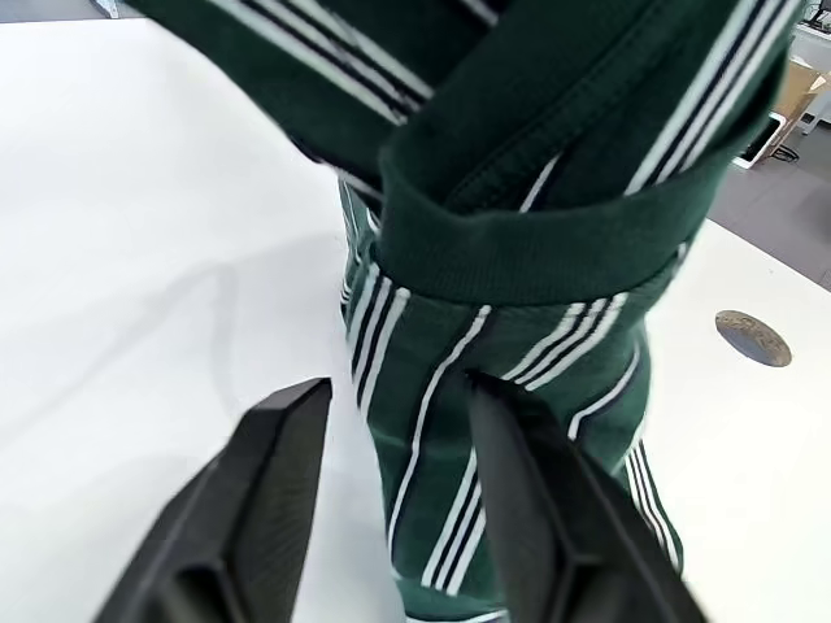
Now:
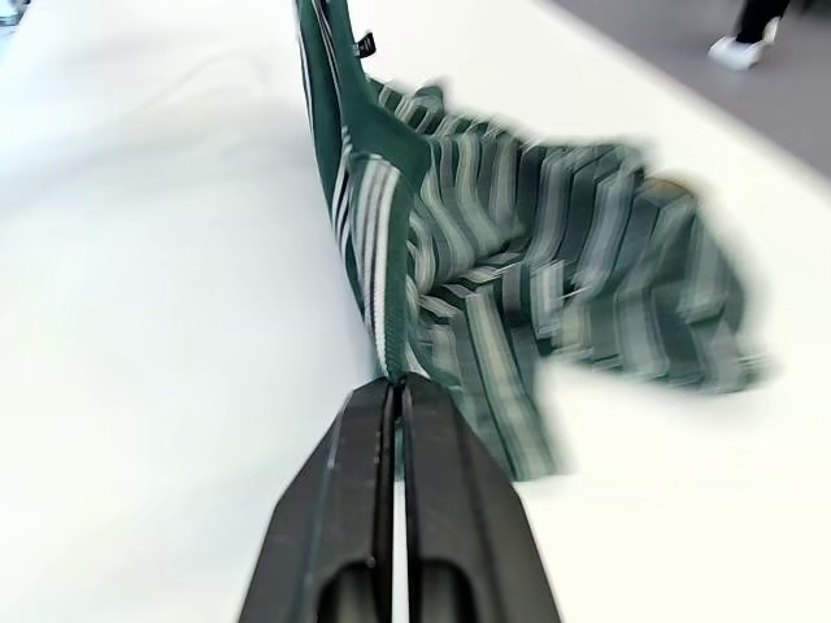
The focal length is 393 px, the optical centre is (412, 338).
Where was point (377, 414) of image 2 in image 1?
on the gripper
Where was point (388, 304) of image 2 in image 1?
moved
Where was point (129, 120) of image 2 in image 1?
out of view
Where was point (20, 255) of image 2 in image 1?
out of view
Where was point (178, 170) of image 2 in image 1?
out of view
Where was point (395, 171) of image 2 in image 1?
moved
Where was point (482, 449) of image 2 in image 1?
on the gripper
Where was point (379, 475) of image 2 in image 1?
on the gripper
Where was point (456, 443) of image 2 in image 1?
on the gripper
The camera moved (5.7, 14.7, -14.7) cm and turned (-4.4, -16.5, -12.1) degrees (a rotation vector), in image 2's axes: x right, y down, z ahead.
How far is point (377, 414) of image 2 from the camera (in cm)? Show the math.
In image 1: it moves with the camera, so can't triangulate
Depth by eye ≈ 7.6 cm
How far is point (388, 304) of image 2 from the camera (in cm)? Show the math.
In image 1: it moved, so can't triangulate
Depth by eye ≈ 10.6 cm
